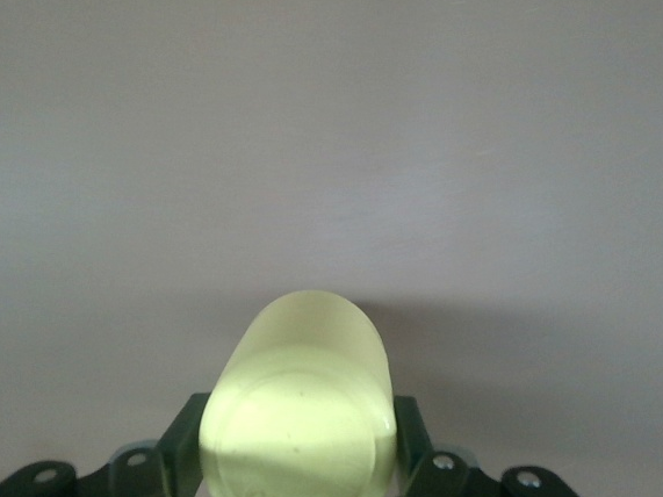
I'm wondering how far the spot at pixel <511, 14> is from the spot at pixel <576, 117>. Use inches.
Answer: Roughly 3in
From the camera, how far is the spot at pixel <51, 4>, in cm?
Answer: Roughly 33cm
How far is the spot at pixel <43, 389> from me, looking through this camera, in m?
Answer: Roughly 0.32m
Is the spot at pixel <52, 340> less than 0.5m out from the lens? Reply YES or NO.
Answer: YES
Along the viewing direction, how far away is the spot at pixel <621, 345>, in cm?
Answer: Roughly 26cm
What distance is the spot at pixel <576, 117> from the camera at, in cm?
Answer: Roughly 27cm
